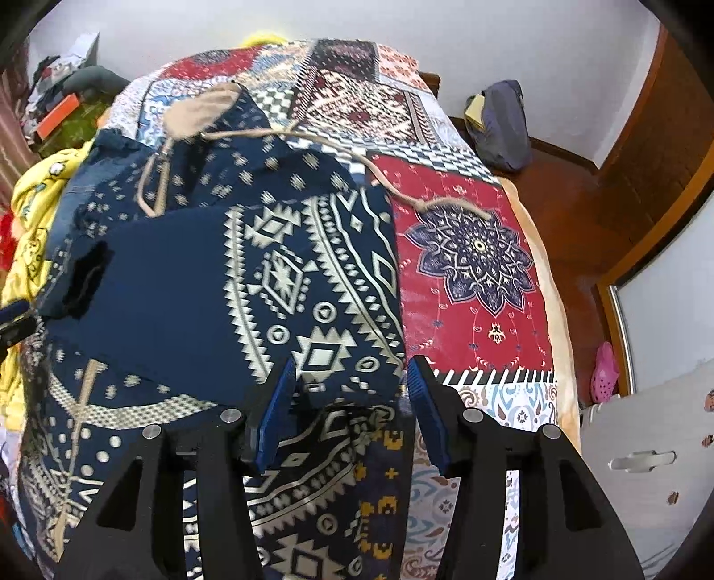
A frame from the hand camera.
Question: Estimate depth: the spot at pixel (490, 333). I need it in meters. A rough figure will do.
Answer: 0.17 meters.

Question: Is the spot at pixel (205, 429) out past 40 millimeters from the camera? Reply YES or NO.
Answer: YES.

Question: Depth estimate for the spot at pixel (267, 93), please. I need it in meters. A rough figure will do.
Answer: 0.34 meters.

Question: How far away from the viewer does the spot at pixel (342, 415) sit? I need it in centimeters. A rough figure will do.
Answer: 13 centimeters.

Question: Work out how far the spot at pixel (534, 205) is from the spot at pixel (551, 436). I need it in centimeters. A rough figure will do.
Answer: 129 centimeters.

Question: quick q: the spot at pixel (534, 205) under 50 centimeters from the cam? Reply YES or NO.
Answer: NO.

